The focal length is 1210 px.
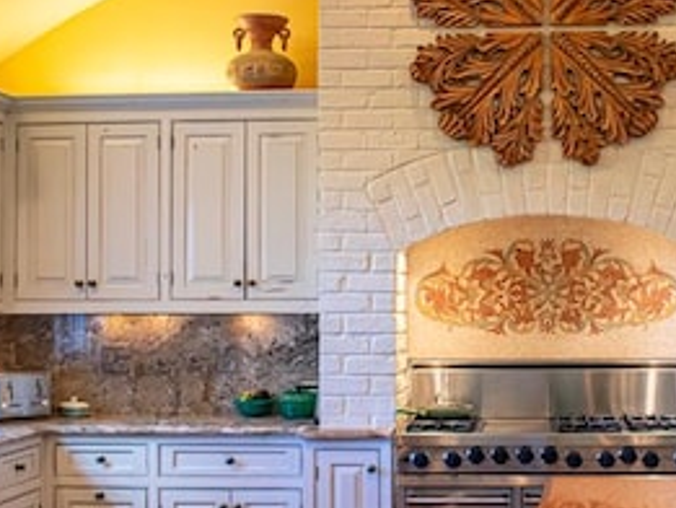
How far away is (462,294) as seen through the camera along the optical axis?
18.8 feet

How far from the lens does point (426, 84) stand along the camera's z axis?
5234 mm

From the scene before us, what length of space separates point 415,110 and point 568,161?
2.29 ft

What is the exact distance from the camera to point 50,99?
584 centimetres

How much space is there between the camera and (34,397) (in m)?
5.83

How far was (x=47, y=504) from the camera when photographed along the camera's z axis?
18.0 feet

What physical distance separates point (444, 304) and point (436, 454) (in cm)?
94

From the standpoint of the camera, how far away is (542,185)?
5.16m

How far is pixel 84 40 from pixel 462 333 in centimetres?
239

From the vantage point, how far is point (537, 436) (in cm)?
494

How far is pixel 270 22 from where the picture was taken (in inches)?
227

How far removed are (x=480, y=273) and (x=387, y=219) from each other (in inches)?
27.1

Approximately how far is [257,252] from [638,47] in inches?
76.2

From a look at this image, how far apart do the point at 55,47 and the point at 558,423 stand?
3.11 meters

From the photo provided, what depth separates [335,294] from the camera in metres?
5.30

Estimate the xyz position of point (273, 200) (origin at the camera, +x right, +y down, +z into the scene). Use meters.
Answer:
(-0.29, -0.24, 5.61)

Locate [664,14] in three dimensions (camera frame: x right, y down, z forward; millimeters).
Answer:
(1397, -1030, 5091)

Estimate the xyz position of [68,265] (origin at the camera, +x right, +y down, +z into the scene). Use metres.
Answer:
(-1.23, 0.06, 5.81)
